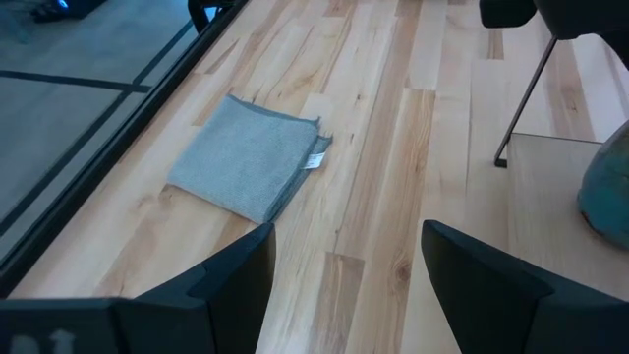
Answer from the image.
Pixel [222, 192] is 1.5 cm above the table.
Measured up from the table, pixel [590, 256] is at 4.5 cm.
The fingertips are 20.5 cm off the table.
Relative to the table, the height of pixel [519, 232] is 4.2 cm.
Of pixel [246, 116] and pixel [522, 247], pixel [522, 247] is higher.
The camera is 30.6 cm above the table.
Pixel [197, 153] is 2.1 cm above the table.
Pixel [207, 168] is 1.9 cm above the table.
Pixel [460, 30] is 0.0 cm above the table.
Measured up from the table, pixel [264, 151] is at 1.6 cm.
